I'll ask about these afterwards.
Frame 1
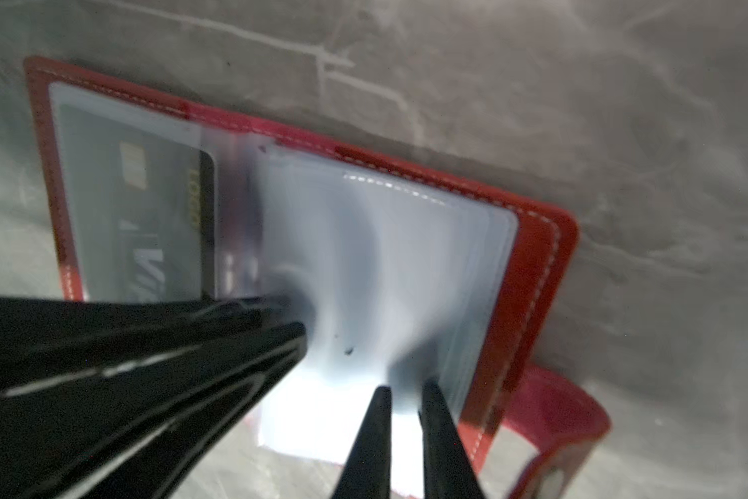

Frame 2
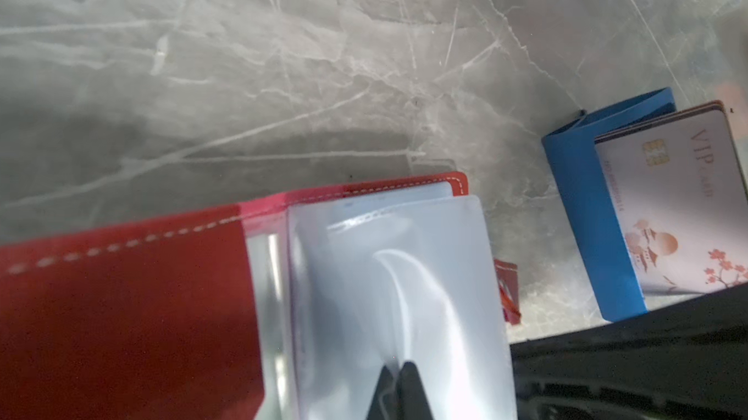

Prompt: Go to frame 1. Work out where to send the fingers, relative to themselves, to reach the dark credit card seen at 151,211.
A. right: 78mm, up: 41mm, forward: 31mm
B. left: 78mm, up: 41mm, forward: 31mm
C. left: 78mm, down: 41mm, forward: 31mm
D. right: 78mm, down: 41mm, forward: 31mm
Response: B.

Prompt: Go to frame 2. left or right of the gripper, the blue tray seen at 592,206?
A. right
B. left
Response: A.

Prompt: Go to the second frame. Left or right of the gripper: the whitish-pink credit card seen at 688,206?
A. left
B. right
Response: B.

